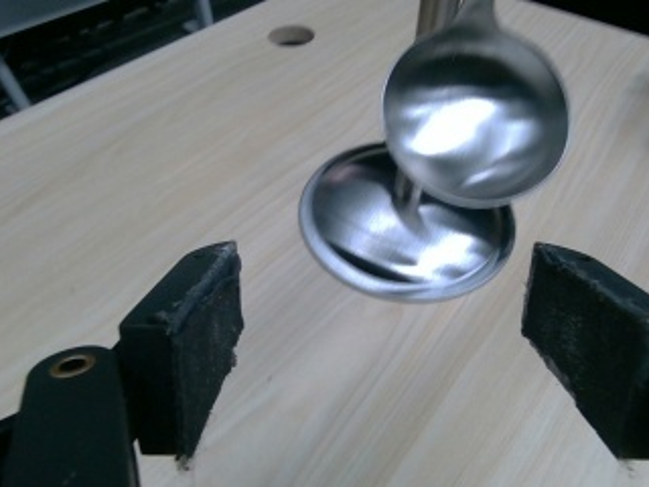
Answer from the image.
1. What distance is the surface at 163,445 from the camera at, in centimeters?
about 7.1 cm
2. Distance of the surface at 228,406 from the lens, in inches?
about 8.9 in
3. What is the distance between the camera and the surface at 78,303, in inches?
about 10.5 in
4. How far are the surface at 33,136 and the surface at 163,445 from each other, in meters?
about 0.381 m
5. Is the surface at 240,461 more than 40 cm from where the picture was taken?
no
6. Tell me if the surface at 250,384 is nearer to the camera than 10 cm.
no
